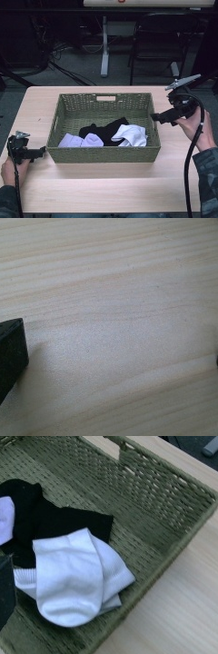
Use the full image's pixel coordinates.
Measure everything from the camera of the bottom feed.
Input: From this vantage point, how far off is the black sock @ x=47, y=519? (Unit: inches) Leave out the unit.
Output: 13.7
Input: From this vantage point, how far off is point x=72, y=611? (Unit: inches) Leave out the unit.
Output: 10.9
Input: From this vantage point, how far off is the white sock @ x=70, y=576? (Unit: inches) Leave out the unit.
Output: 10.7
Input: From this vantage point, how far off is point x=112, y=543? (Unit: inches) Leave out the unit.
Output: 13.6
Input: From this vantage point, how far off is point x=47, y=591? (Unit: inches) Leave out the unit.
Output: 10.4
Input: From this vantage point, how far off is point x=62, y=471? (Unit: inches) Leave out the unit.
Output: 15.9
